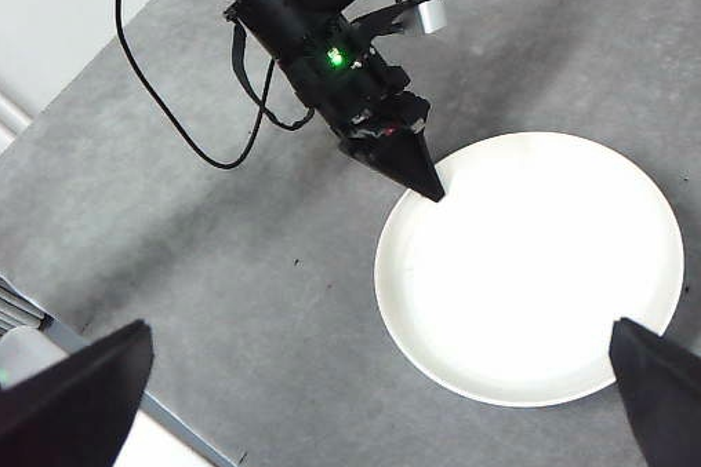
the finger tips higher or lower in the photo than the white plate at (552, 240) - Lower.
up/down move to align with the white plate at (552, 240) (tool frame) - Down: 12.4 cm.
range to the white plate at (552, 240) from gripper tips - 34.8 cm.
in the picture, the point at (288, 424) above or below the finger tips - Below.
